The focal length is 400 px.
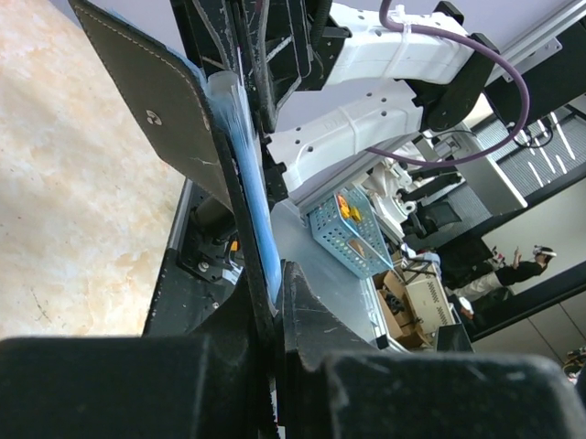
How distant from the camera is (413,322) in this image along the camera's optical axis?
3.104 meters

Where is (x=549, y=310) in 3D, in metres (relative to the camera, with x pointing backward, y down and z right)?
(-3.975, 0.896, 2.520)

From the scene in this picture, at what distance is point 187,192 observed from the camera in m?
0.591

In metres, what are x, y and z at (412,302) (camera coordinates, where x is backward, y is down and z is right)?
(-3.092, 0.639, 0.917)

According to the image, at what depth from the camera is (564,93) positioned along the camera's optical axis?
2.792 feet

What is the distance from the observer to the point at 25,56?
0.475 m

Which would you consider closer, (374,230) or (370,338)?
(370,338)

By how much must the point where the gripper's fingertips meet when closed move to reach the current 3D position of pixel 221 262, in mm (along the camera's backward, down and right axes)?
(-392, 39, -92)

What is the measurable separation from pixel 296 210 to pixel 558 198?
4.372 meters

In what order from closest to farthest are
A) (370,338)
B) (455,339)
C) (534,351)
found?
(370,338) → (455,339) → (534,351)

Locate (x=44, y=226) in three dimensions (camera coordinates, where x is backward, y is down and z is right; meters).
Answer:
(-0.362, 0.006, -0.236)

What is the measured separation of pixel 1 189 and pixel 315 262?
58.4cm

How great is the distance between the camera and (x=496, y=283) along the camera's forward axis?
422.4 centimetres

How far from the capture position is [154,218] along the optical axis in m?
0.501

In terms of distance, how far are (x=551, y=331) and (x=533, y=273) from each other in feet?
1.946

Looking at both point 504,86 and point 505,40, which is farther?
point 504,86

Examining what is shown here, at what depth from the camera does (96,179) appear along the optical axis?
0.455 metres

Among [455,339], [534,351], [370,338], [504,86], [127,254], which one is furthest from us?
[534,351]

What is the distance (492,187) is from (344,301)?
51.1 centimetres

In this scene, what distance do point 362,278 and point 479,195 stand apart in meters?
0.420

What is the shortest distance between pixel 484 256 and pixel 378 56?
14.186ft

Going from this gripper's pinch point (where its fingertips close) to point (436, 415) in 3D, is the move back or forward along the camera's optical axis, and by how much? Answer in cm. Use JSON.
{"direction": "back", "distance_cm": 11.3}

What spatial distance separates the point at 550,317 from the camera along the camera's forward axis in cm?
398.0

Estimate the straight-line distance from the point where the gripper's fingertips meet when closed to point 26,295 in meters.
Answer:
0.269

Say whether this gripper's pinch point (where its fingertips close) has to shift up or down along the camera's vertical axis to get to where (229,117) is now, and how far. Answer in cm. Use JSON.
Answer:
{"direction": "up", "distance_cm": 4.8}

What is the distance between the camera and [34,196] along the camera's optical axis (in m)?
0.371

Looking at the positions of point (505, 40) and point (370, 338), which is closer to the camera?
point (370, 338)
